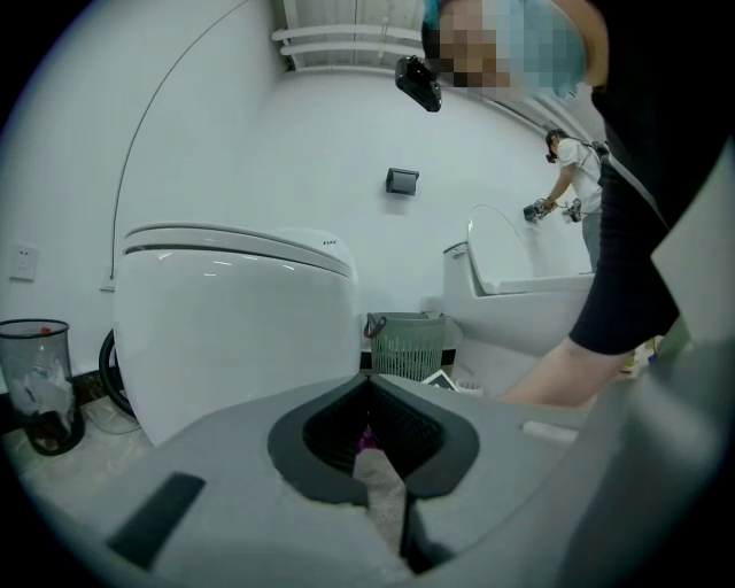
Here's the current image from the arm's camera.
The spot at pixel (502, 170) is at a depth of 103.1 cm.
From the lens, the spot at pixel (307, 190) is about 91.4 cm away.
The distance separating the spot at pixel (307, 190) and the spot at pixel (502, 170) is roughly 151.8 cm.
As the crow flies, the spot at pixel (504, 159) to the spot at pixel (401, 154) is 99.5 cm.
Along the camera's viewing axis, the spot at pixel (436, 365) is 65.0 cm out.
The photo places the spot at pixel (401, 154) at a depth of 96.3 cm.
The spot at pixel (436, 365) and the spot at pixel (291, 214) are 107.5 cm apart.
